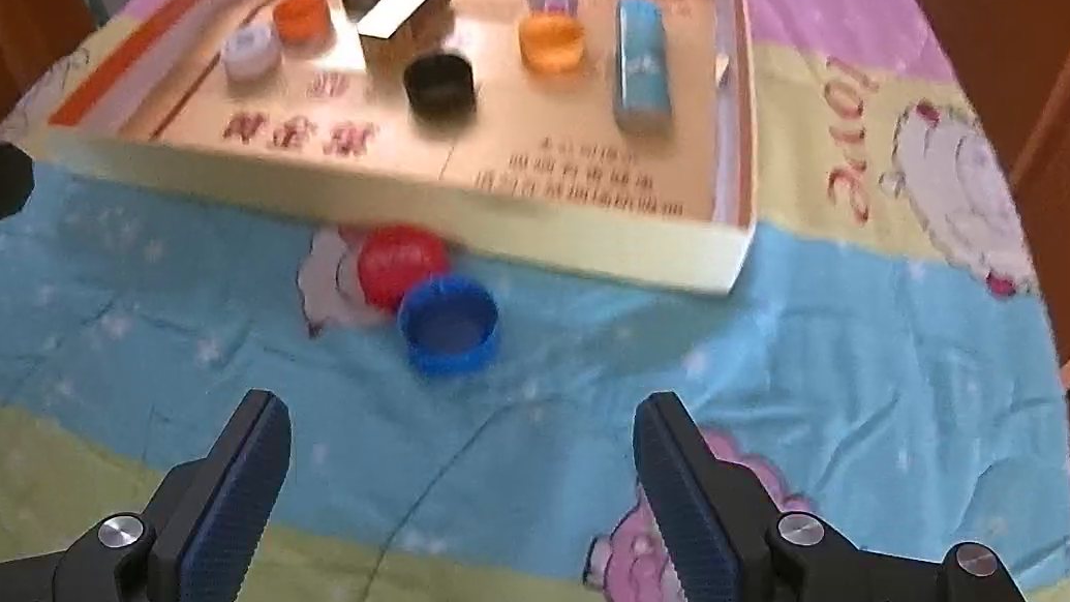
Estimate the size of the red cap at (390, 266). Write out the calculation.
True span ≈ 3.0 cm
Opposite edges: (361, 289), (433, 233)
Span in the image = √((433 − 361)² + (289 − 233)²) = 91 px
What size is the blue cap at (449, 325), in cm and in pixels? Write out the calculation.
True span ≈ 3.0 cm
Opposite edges: (398, 325), (496, 325)
Span in the image = 496 − 398 = 98 px
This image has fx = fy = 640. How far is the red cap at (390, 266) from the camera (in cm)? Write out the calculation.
Depth = focal length × true span / span in the image = 640 × 3.0 / 91 = 21.1 cm
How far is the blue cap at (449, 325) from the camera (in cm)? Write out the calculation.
Depth = focal length × true span / span in the image = 640 × 3.0 / 98 = 19.6 cm
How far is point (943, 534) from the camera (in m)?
0.135
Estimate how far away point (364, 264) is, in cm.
20.7
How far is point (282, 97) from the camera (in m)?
0.285
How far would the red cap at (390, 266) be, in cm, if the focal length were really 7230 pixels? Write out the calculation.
Depth = focal length × true span / span in the image = 7230 × 3.0 / 91 = 238.4 cm
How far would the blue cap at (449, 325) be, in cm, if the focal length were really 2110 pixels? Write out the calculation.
Depth = focal length × true span / span in the image = 2110 × 3.0 / 98 = 64.6 cm
